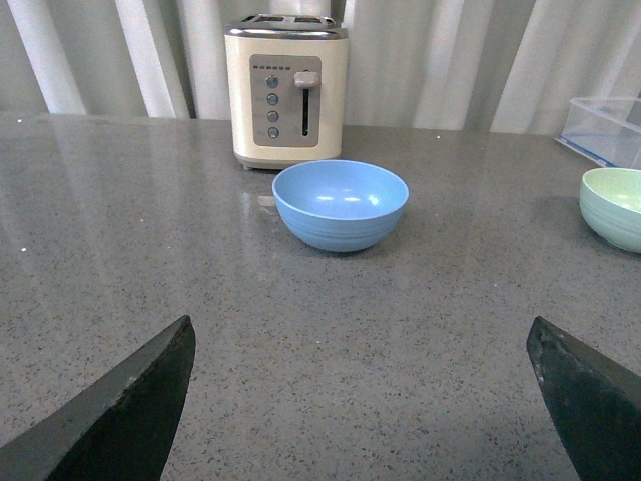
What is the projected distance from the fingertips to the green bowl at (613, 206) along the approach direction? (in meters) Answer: roughly 0.297 m
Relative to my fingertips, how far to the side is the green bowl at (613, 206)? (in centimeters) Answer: right: 29.5 cm
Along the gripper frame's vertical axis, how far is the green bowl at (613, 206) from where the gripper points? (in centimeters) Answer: down: 10.0 cm
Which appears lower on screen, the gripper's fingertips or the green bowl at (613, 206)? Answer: the gripper's fingertips
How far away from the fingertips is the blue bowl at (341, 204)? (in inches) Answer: roughly 15.2 in
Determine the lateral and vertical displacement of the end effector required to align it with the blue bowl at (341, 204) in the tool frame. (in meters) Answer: right: 0.017 m, then down: 0.128 m
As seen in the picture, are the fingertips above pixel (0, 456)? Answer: yes
